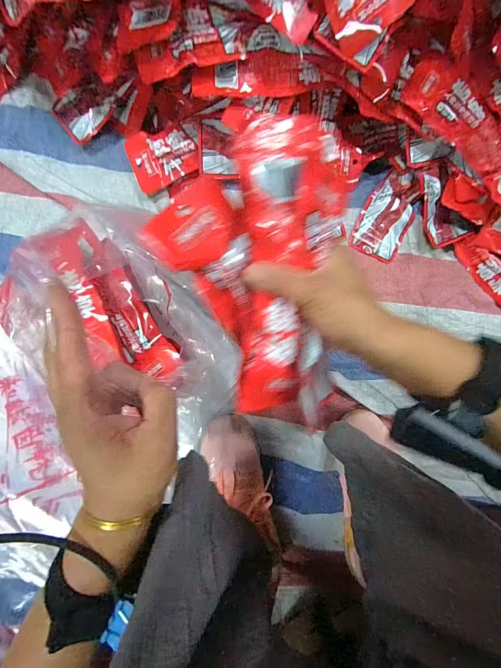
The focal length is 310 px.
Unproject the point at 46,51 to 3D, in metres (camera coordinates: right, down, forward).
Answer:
(-0.276, -0.382, 0.420)

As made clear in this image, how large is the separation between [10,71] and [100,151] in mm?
161

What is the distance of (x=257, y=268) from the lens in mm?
253

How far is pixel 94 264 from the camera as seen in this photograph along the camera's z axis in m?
0.388

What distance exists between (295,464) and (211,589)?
0.973ft

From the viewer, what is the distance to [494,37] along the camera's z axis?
1.184 feet

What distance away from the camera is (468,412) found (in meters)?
0.226

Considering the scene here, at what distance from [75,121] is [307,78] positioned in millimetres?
336

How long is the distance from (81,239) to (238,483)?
0.378 meters

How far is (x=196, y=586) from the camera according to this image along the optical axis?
20.2 centimetres

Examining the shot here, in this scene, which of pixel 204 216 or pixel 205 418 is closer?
pixel 204 216

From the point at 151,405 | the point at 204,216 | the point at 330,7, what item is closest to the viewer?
the point at 151,405

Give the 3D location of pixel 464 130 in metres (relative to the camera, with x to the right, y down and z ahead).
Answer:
(0.280, -0.267, 0.407)

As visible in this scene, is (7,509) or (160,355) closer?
(160,355)

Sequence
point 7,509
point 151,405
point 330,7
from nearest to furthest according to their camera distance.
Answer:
point 151,405 < point 330,7 < point 7,509

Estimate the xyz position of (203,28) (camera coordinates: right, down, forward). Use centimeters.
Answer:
(-5.4, -35.4, 36.1)

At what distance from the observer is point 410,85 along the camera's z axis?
393mm

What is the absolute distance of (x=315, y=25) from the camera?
34.5 centimetres

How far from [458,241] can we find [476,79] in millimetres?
203

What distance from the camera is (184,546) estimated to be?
0.222m

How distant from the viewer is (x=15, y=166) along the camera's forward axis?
466 millimetres

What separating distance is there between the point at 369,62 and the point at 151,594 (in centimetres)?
53.1

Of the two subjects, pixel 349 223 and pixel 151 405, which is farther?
pixel 349 223
